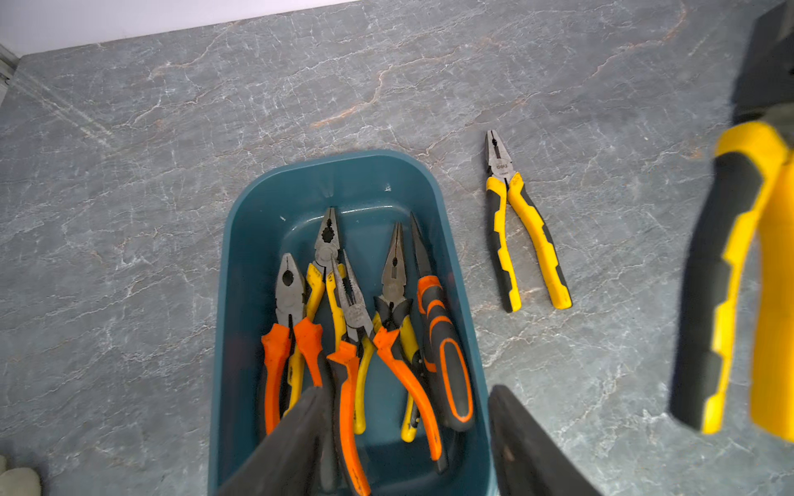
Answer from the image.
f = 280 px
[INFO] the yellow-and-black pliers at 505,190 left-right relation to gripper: right
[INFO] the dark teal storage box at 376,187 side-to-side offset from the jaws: left 0.9 inches
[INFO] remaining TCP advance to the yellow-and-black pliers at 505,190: 7.7 inches
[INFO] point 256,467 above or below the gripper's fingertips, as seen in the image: below
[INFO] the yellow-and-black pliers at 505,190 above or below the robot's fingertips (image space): above
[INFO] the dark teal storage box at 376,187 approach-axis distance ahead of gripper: 7.4 inches
